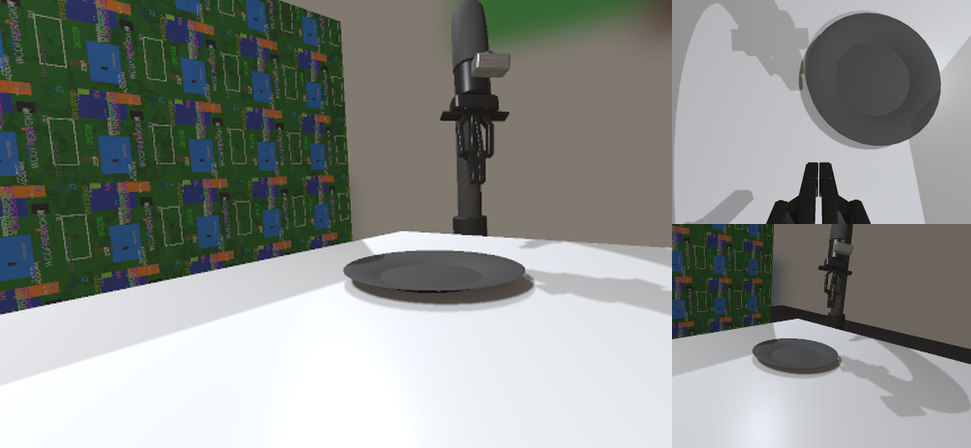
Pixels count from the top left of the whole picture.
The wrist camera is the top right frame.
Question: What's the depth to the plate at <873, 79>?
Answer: 29.6 cm

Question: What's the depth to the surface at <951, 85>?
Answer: 31.3 cm

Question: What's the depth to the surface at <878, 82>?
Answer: 29.6 cm

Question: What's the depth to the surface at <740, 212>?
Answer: 24.8 cm

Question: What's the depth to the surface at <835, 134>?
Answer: 27.9 cm

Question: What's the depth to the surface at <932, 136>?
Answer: 29.4 cm

